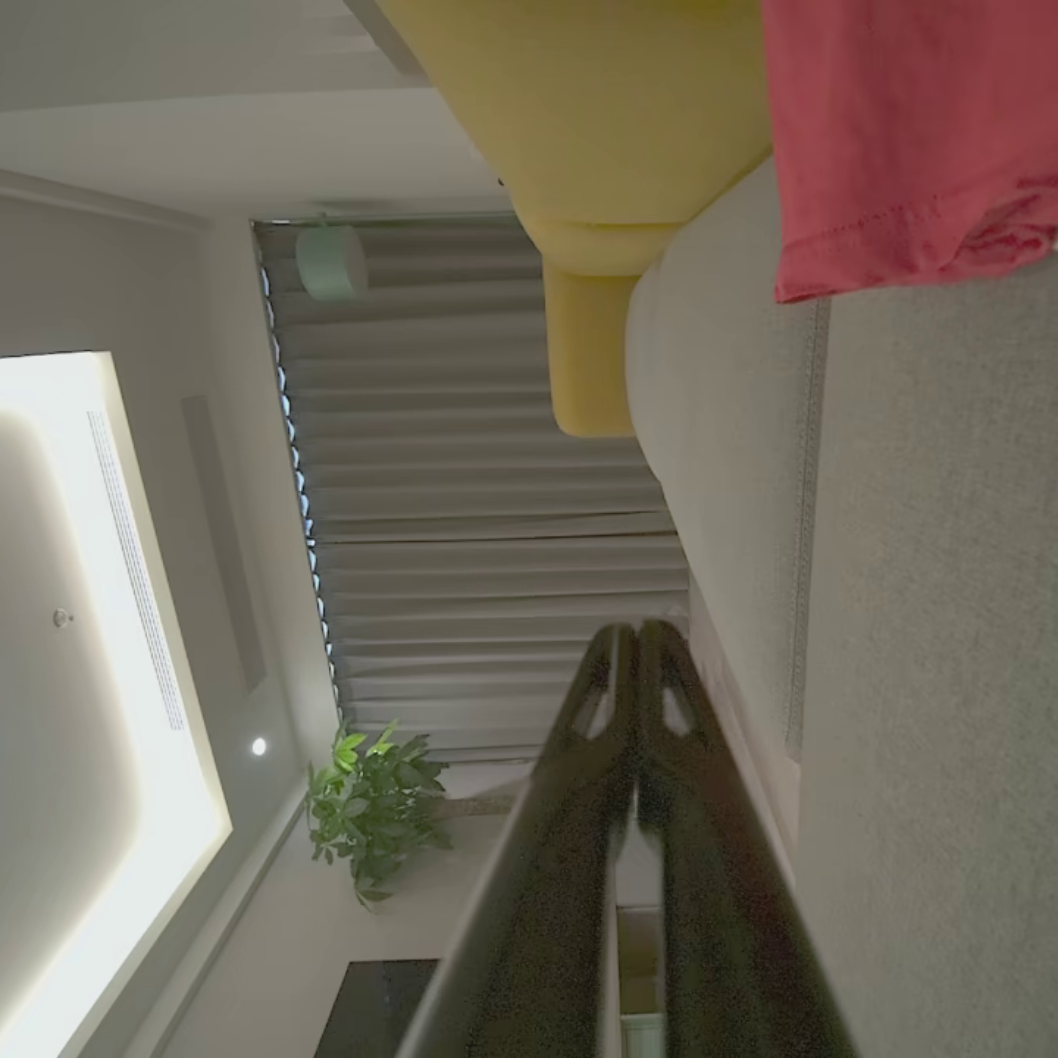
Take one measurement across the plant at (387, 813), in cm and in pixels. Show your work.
True span ≈ 58.5 cm
Edges: (310, 823), (435, 808)
Apparent span = √((435 − 310)² + (823 − 808)²) = 126 px
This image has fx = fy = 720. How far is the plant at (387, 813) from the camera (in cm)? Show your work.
Depth = focal length × true span ÷ apparent span = 720 × 58.5 ÷ 126 = 334.3 cm
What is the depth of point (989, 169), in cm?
14.6
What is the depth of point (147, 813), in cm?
297.3
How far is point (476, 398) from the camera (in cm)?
367.3
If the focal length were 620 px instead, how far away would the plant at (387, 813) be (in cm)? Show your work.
Depth = focal length × true span ÷ apparent span = 620 × 58.5 ÷ 126 = 287.9 cm
